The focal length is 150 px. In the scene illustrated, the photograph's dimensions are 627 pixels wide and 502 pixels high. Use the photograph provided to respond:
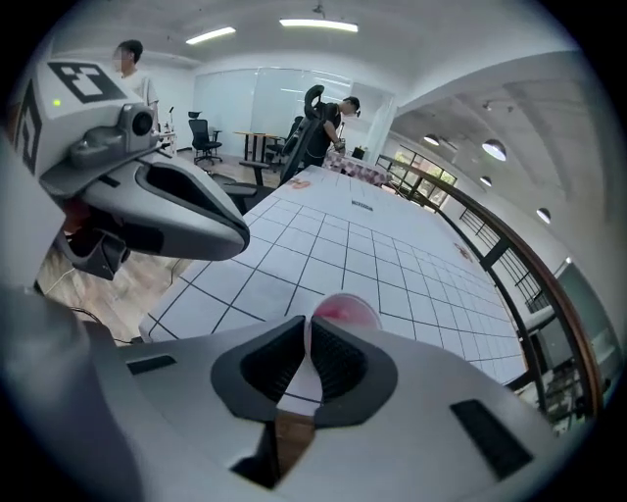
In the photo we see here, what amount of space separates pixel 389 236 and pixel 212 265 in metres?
0.435

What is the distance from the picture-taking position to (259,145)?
3067 millimetres

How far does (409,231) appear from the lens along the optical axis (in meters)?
0.470

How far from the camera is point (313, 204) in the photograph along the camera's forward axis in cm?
43.3

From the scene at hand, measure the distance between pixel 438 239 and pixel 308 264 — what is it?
0.597 meters

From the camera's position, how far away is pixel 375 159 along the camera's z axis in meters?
2.881

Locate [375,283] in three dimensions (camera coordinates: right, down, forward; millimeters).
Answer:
(118, 70, 255)

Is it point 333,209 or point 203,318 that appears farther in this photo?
point 333,209

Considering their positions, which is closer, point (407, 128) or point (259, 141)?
point (259, 141)

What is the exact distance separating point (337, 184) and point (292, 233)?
46.0 cm

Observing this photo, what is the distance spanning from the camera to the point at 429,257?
1.251 ft

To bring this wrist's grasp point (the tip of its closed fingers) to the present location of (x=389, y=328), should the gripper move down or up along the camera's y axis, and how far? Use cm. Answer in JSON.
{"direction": "down", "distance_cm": 7.3}

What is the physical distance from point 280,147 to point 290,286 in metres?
3.550

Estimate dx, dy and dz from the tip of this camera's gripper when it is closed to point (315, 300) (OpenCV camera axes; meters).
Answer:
(0.013, 0.026, 0.100)

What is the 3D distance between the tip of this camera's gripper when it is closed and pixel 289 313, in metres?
0.087

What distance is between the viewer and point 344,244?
1.050 feet

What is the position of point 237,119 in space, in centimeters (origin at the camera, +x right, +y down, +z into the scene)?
(-186.0, -317.7, 278.5)

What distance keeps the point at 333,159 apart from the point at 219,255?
1949 mm

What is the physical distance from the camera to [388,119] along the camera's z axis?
87.59 inches

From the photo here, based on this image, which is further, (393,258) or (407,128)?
(407,128)

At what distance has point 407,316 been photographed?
213 millimetres

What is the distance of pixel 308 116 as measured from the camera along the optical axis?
1.929 ft

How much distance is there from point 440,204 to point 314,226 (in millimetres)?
7339

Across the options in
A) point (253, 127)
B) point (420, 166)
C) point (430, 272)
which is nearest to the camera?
point (430, 272)

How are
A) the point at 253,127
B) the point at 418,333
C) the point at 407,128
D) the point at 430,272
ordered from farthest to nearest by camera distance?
the point at 407,128
the point at 253,127
the point at 430,272
the point at 418,333

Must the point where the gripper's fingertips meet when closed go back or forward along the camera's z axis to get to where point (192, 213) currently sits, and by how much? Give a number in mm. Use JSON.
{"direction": "back", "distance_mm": 33}

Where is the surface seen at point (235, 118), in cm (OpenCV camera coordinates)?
(-191.2, -320.6, 276.3)
